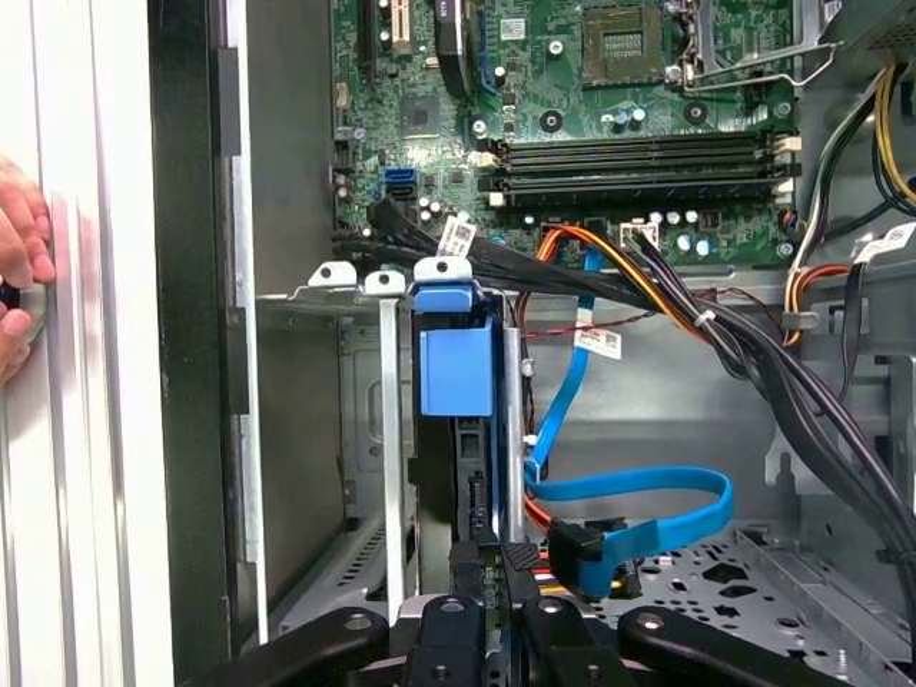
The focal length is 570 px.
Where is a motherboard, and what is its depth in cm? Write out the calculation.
Position in the image: (517, 118)
Edges: (337, 133), (793, 133)
Apparent size = 793 - 337 = 456 px
Actual size: about 23.9 cm
Distance = focal length * actual size / apparent size = 570 * 23.9 / 456 = 29.9 cm
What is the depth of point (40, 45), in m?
0.356
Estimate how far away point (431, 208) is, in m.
0.303
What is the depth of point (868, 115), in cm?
27.9
